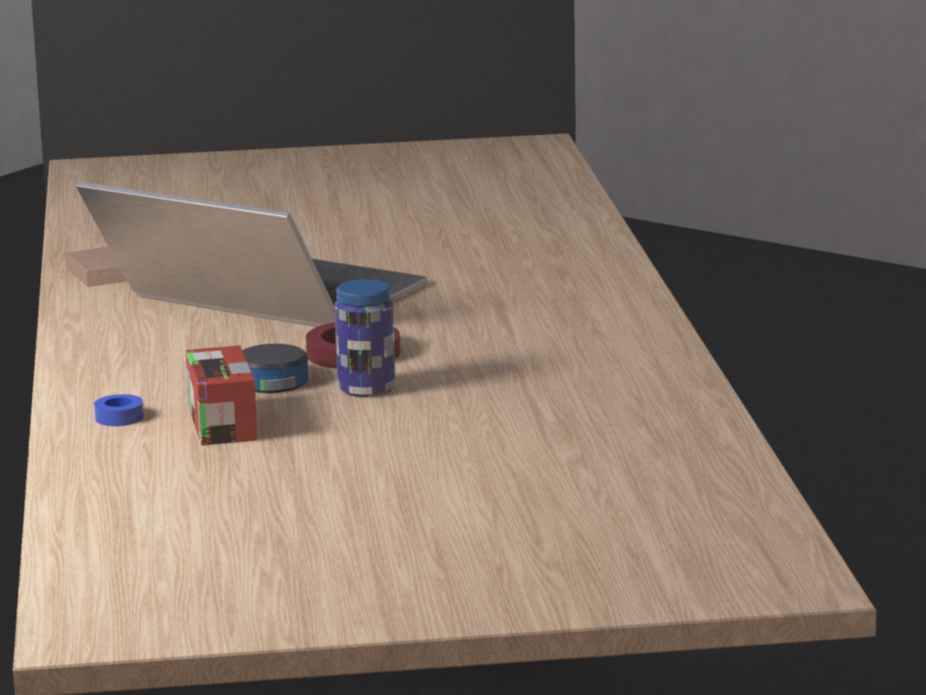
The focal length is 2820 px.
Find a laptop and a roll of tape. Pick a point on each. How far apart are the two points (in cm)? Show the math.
Laptop: at (224, 256), depth ≈ 345.2 cm
Roll of tape: at (119, 410), depth ≈ 314.9 cm
Offset in the image plane ≈ 20.3 cm
Depth offset = 345.2 - 314.9 = 30.3 cm
Straight-line distance = √(offset in the image plane² + depth offset²) = √(20.3² + 30.3²) = 36.5 cm
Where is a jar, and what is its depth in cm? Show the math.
Pixel: (365, 338)
Edge pixels: (363, 279), (367, 397)
Apparent size = √((367 - 363)² + (397 - 279)²) = 118 px
Real size ≈ 13.4 cm
Depth = focal length · real size / apparent size = 2820 · 13.4 / 118 = 320.2 cm
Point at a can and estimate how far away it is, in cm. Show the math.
Pixel: (277, 367)
Edge pixels: (250, 368), (308, 368)
Apparent size = 308 - 250 = 58 px
Real size ≈ 6.8 cm
Depth = focal length · real size / apparent size = 2820 · 6.8 / 58 = 330.6 cm
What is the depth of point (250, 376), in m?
3.090
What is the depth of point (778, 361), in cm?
605.7
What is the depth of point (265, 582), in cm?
272.7
